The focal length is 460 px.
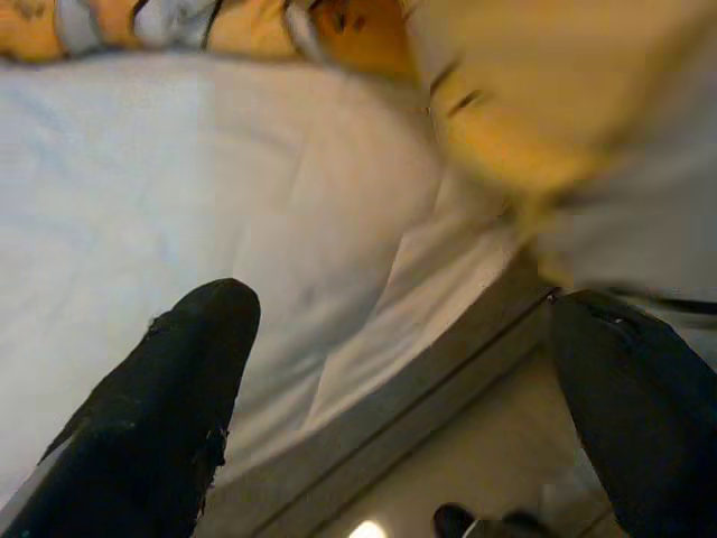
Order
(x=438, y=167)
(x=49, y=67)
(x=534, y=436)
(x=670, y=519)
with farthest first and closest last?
(x=534, y=436)
(x=49, y=67)
(x=438, y=167)
(x=670, y=519)

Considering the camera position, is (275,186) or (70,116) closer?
(275,186)

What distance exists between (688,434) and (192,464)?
0.231ft

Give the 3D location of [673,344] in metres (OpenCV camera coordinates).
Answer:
(0.049, 0.011, 0.073)

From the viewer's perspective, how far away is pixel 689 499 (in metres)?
0.062

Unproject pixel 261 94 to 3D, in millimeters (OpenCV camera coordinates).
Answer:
(-89, -154, 394)

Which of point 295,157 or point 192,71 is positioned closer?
point 295,157

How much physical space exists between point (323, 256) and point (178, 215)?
119mm

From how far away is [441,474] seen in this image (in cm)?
83.9

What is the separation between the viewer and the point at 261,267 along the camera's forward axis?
0.330m

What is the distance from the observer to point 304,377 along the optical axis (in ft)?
1.139

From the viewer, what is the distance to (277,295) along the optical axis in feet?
1.074

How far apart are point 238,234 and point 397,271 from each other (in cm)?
12.2

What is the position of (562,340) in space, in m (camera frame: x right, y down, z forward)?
(0.041, 0.014, 0.095)

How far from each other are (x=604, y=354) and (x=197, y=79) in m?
0.439

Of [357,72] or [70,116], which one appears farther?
[70,116]

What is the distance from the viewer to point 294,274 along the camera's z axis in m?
0.330

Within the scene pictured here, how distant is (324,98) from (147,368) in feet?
1.149

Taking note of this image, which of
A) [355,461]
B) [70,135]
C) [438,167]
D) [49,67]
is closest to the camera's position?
[438,167]

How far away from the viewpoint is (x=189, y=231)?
1.131 feet

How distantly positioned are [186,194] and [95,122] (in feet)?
0.487

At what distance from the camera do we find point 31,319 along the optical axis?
0.332 metres

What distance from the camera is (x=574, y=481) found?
2.654ft
